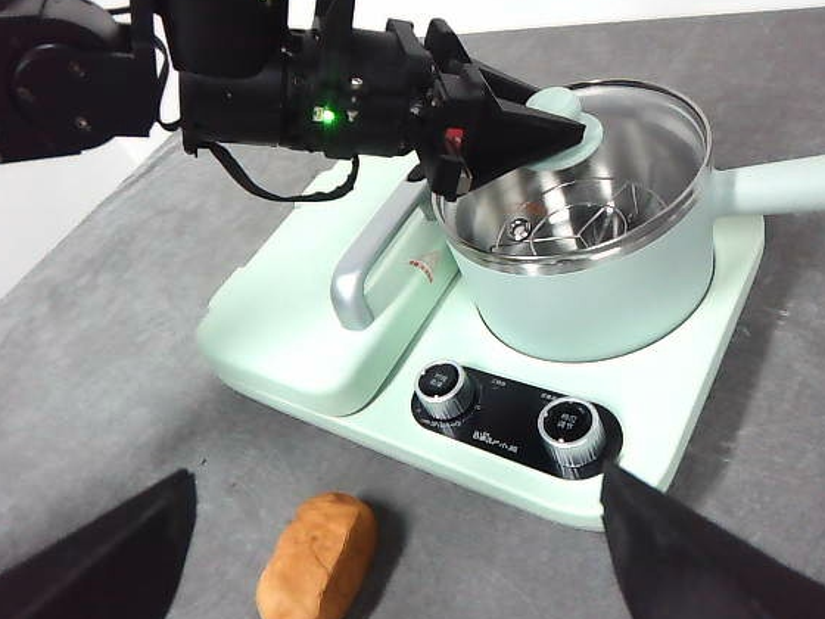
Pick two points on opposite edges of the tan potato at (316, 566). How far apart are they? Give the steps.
True span ≈ 5.6 cm
Opposite edges: (276, 547), (359, 586)
Span in the image = √((359 − 276)² + (586 − 547)²) = 92 px
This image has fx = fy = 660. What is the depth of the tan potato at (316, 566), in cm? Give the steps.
Depth = focal length × true span ÷ span in the image = 660 × 5.6 ÷ 92 = 40.2 cm
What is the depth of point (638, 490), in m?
0.108
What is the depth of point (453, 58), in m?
0.355
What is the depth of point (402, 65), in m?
0.310
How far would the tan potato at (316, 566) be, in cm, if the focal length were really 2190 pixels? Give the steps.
Depth = focal length × true span ÷ span in the image = 2190 × 5.6 ÷ 92 = 133.3 cm
